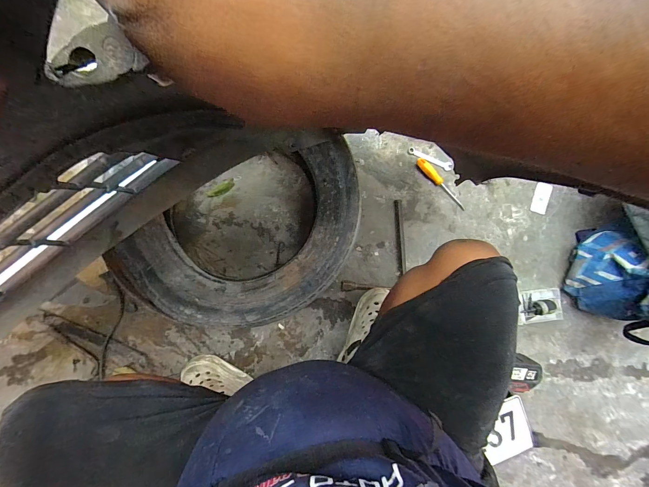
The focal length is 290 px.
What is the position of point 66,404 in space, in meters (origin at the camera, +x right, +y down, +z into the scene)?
(-0.328, 0.205, 0.364)

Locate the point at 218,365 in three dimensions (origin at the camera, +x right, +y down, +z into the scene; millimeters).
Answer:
(-265, 305, 718)

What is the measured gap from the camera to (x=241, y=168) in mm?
752

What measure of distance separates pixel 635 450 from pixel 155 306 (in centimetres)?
143.4

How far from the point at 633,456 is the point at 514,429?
0.55m

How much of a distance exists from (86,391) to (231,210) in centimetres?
47.9

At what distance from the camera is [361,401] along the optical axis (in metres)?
0.33

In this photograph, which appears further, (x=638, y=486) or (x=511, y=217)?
(x=638, y=486)

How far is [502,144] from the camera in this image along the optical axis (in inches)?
21.28

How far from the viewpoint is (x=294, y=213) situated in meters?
0.77

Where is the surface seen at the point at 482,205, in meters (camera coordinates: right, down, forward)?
(0.426, -0.102, 0.774)

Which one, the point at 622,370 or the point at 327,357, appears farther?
the point at 622,370

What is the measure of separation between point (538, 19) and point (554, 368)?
2.830ft

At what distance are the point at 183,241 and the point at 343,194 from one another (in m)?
0.45

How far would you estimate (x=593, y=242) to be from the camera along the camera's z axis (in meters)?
0.73

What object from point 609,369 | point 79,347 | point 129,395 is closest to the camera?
point 129,395

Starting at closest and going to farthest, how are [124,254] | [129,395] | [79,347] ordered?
[129,395]
[124,254]
[79,347]

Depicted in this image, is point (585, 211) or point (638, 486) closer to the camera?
point (585, 211)

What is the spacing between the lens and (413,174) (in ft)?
2.50

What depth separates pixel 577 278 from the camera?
2.533 feet

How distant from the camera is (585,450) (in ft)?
2.74

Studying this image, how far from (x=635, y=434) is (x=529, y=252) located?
70.7 centimetres

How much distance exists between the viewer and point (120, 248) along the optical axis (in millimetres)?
635
